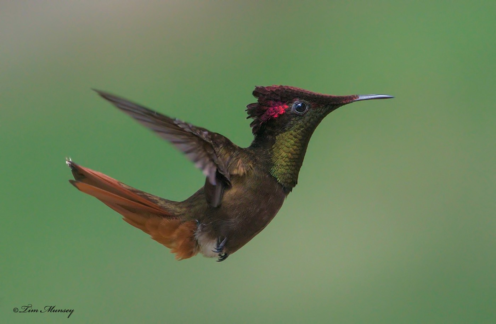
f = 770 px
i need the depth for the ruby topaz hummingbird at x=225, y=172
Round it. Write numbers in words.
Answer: seven inches
